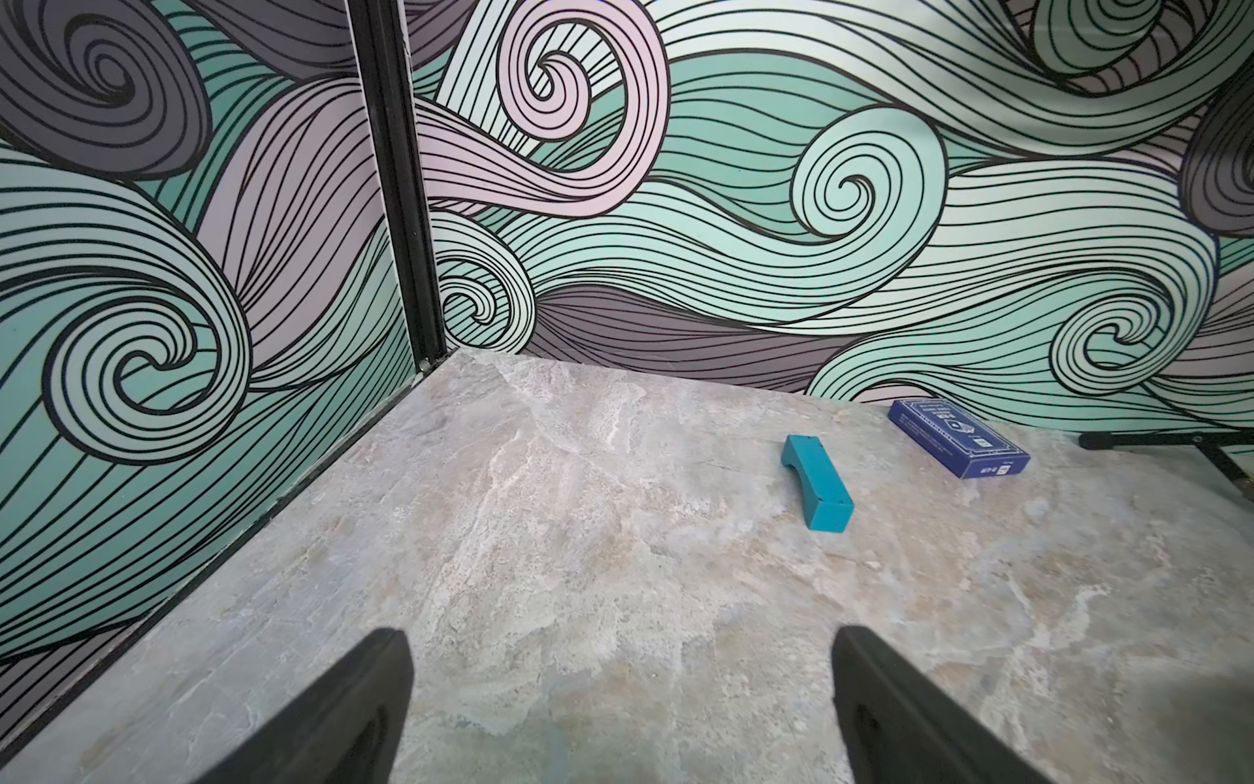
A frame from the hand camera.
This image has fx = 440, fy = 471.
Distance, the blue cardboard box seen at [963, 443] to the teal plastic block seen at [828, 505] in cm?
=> 17.0
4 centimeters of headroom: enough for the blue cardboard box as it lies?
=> yes
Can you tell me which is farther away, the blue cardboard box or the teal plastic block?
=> blue cardboard box
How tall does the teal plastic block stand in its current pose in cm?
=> 2.5
